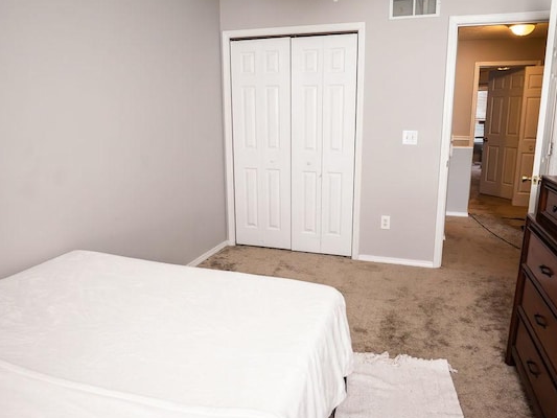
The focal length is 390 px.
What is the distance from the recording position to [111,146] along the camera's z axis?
2.53 meters

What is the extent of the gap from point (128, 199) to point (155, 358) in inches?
66.6

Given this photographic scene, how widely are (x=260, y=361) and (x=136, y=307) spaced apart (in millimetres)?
618

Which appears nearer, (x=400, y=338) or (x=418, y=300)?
(x=400, y=338)

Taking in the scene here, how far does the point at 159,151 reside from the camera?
3.01 metres

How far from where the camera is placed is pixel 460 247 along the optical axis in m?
4.04

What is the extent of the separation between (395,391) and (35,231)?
6.47ft

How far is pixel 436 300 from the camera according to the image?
2887mm

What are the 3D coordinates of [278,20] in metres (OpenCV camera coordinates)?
(0.00, -1.71, 3.55)

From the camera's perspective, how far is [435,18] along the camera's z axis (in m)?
3.11

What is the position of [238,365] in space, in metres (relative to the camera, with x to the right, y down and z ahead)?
(-0.11, 0.46, 1.16)

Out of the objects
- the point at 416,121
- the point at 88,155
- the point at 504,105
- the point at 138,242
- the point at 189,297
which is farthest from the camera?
the point at 504,105

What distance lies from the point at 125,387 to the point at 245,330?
0.40m

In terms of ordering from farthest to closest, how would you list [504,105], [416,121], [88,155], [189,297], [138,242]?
[504,105] > [416,121] > [138,242] > [88,155] > [189,297]

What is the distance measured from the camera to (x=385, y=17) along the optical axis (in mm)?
3245

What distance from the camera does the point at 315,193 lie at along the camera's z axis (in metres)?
3.79

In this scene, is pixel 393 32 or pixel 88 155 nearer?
pixel 88 155

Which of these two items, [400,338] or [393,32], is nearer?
[400,338]

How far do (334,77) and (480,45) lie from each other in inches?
127

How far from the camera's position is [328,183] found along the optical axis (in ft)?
12.2

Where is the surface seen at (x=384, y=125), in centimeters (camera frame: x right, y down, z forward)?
(93, -73, 343)

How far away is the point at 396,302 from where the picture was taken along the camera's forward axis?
9.40 ft

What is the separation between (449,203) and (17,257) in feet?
16.3
